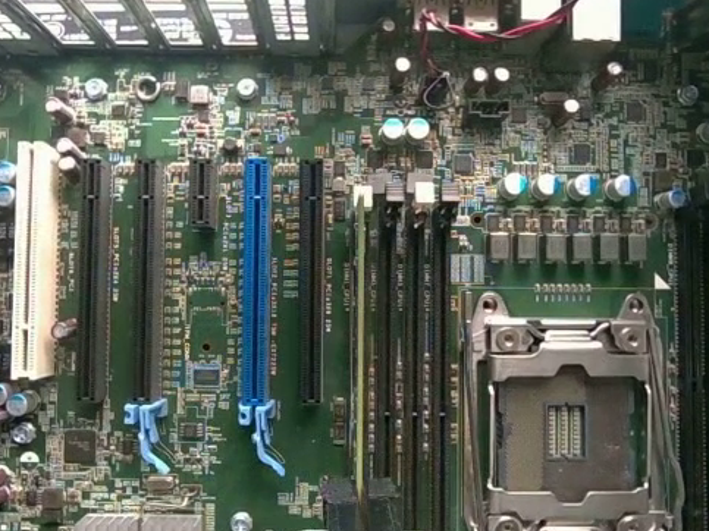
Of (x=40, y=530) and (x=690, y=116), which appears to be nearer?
(x=40, y=530)

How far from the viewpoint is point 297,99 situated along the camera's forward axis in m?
0.226

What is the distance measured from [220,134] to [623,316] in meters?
0.171

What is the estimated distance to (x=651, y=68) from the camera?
0.233 meters

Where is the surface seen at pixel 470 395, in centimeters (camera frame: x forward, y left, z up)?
(21.8, -4.3, -4.9)

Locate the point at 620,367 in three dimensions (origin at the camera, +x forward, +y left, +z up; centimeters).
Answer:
(21.7, -9.9, -3.8)

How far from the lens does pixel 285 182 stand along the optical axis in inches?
8.82

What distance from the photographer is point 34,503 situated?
211 mm

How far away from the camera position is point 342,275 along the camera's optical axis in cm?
22.3

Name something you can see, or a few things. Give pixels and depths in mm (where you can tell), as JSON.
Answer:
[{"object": "CPU socket", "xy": [567, 423], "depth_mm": 220}, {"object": "ram", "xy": [358, 358]}]

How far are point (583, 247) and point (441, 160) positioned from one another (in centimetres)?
6.3

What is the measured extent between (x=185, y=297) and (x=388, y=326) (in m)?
0.078

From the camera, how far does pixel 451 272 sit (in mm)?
224

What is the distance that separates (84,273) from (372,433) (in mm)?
123

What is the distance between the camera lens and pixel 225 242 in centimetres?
22.2

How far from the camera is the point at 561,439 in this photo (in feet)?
0.721
